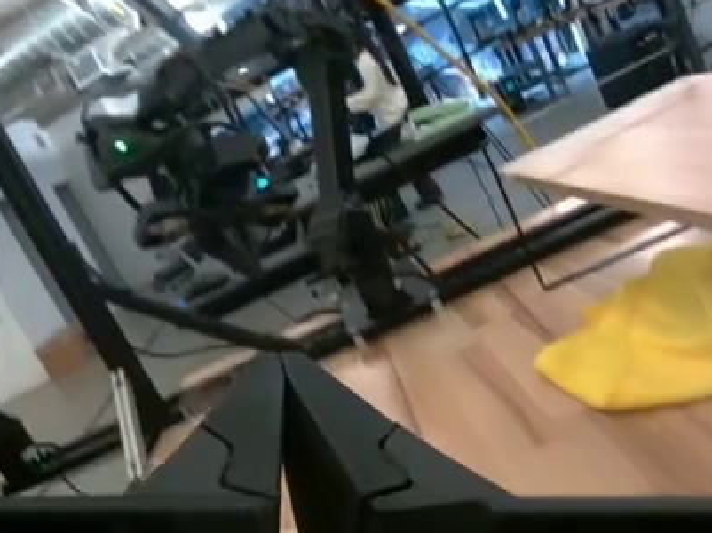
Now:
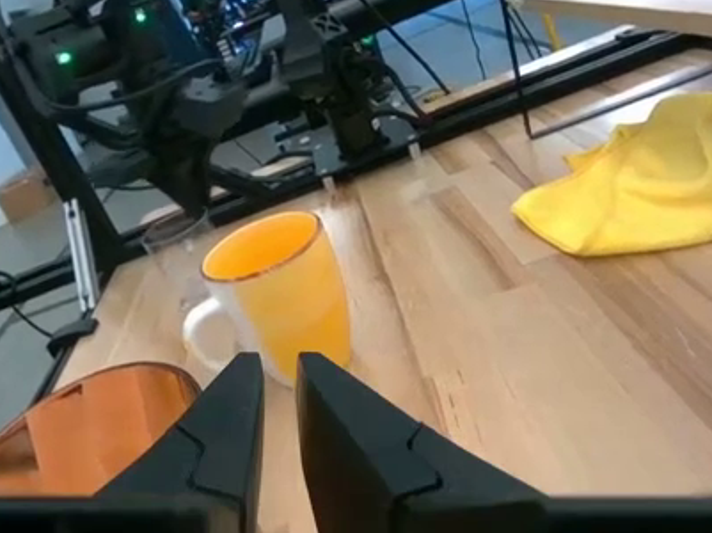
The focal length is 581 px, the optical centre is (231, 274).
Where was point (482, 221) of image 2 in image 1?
[508, 375]
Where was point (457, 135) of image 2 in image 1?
[475, 288]
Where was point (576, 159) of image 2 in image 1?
[590, 311]
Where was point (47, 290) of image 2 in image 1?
[90, 458]
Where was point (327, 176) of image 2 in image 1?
[357, 334]
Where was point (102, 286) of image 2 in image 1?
[148, 454]
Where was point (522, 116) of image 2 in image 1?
[533, 267]
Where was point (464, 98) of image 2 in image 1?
[473, 256]
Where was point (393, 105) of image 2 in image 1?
[410, 266]
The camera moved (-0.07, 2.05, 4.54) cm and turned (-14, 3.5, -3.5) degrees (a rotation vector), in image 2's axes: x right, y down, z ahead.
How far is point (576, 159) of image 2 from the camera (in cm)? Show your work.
In image 1: (590, 311)
Lens distortion: small
With the camera's turn undone = (590, 311) rotated by (14, -3.5, 3.5) degrees = (547, 190)
Shift in y = 190 − 159 = 31 px
Pixels from centre = 190 − 274 = -84 px
Depth = (focal length × move down − pixels from centre × move ahead) / shift = (581 × 2.05 − (-84) × 4.54) / 31 = (1191.05 − (-381.36)) / 31 = 1572.41 / 31 = 50.7 cm
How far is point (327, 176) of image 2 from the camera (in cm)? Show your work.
In image 1: (357, 334)
Lens distortion: small
With the camera's turn undone = (357, 334) rotated by (14, -3.5, 3.5) degrees = (321, 198)
Shift in y = 198 − 176 = 22 px
Pixels from centre = 198 − 274 = -76 px
Depth = (focal length × move down − pixels from centre × move ahead) / shift = (581 × 2.05 − (-76) × 4.54) / 22 = (1191.05 − (-345.04)) / 22 = 1536.09 / 22 = 69.8 cm
